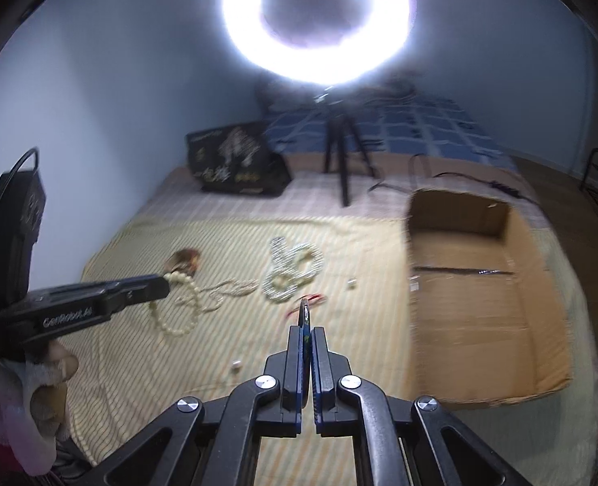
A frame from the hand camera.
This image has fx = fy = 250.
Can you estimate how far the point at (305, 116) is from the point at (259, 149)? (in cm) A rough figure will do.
Roughly 66 cm in a straight line.
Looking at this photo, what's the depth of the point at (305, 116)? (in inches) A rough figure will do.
The depth is 38 in.
